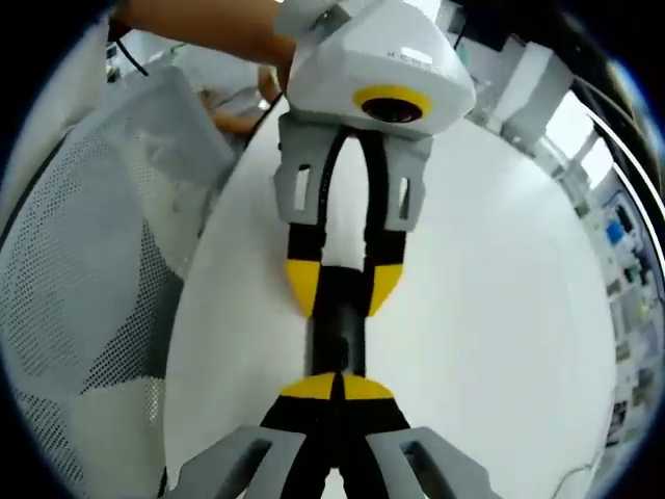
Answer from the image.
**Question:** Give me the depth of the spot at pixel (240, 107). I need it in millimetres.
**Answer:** It's 611mm away.

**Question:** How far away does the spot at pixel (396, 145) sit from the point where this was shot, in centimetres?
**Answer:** 11.0cm.

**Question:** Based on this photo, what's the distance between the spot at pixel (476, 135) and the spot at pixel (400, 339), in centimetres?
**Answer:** I'd say 62.2cm.

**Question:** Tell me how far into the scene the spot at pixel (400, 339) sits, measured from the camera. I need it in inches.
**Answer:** The spot at pixel (400, 339) sits about 6.5in away.

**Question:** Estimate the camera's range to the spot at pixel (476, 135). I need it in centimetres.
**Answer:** About 44.5cm.

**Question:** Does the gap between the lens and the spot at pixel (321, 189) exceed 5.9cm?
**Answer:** yes

